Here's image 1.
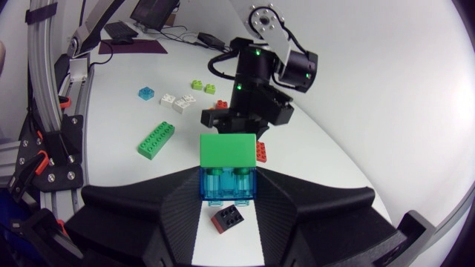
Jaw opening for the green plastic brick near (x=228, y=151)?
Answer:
Measured across, the green plastic brick near (x=228, y=151) comes to 1.9 cm.
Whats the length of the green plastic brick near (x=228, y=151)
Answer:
The object referred to as the green plastic brick near (x=228, y=151) is roughly 3.1 cm long.
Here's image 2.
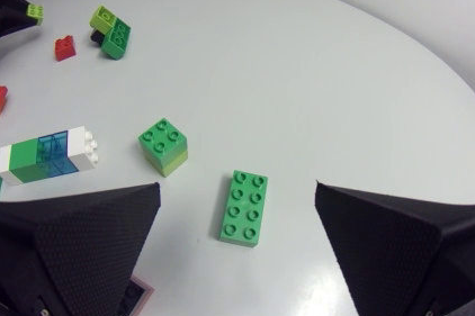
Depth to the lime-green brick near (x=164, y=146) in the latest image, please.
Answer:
The lime-green brick near (x=164, y=146) in the latest image lies at roughly 20.7 cm from the camera.
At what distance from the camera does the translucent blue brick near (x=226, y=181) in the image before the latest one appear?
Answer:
The distance between the camera and the translucent blue brick near (x=226, y=181) in the image before the latest one comes out to 9.0 cm.
